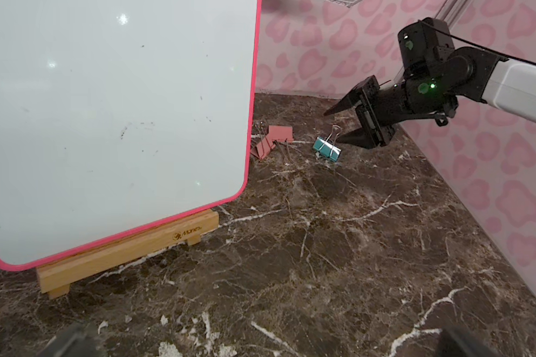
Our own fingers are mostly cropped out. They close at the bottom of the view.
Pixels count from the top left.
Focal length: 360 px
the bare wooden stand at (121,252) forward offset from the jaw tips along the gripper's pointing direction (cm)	22
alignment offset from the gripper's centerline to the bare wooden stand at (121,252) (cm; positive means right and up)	(-15, -17)
